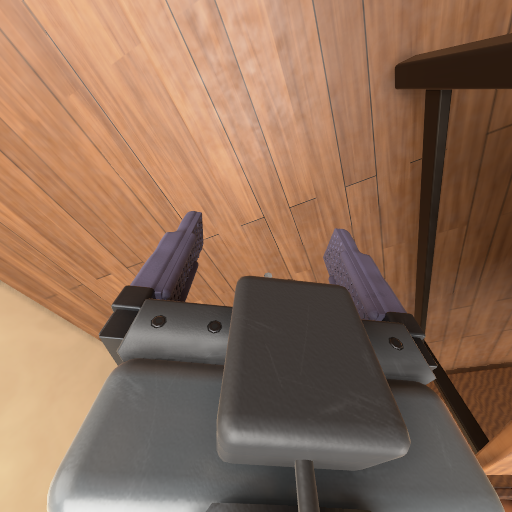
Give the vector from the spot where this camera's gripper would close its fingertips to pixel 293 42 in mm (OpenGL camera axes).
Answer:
(110, 655, -498)

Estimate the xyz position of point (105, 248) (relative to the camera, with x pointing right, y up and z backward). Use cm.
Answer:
(-85.9, 4.3, -119.1)

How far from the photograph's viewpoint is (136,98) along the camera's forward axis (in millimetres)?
755

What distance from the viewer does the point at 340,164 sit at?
87.5 centimetres

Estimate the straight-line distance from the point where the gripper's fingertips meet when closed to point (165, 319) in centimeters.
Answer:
10.4

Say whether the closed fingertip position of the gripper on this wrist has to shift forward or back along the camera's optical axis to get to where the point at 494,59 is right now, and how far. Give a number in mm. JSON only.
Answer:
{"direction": "forward", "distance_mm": 231}

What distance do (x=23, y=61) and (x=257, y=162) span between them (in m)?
0.85

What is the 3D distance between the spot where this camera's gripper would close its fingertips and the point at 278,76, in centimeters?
81.1

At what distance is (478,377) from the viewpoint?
183.6cm

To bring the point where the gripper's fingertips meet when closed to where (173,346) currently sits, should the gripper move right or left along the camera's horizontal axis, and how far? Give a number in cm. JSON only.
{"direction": "left", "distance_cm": 3.2}

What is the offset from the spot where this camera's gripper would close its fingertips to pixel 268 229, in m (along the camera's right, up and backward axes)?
(0.057, 0.122, -0.924)

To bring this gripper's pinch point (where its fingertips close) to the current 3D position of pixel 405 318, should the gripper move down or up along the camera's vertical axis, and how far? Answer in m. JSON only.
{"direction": "down", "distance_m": 0.042}

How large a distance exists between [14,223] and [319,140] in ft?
5.18

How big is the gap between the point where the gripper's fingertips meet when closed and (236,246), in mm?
1005

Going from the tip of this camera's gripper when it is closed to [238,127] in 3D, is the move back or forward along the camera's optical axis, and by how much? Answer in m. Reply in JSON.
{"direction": "forward", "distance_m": 0.645}

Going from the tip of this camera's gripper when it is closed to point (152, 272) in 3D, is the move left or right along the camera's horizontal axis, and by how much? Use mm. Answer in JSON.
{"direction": "left", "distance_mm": 55}

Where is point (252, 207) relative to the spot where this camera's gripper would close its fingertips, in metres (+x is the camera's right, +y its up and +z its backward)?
(-0.025, 0.219, -0.850)

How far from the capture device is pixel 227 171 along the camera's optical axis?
90.6 cm

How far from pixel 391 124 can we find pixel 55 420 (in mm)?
2563

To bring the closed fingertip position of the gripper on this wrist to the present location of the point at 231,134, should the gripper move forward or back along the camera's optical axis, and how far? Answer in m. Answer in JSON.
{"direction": "forward", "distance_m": 0.660}
